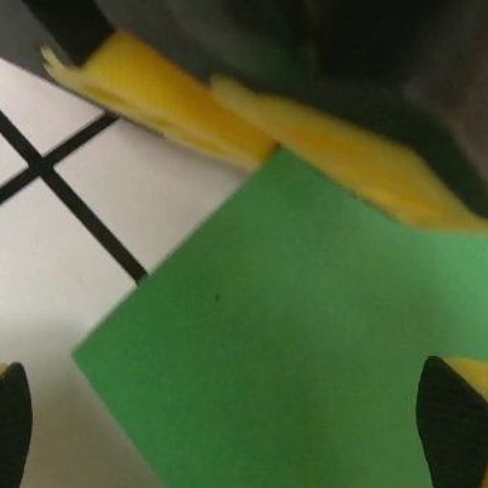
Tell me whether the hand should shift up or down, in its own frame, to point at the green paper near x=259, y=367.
In gripper coordinates, pointing straight at the green paper near x=259, y=367 requires the gripper to move down.

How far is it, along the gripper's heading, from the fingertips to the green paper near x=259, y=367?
Moving straight along its axis, the tool tip reaches the level of the green paper near x=259, y=367 after 3.3cm.

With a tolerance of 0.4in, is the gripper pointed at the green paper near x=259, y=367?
No

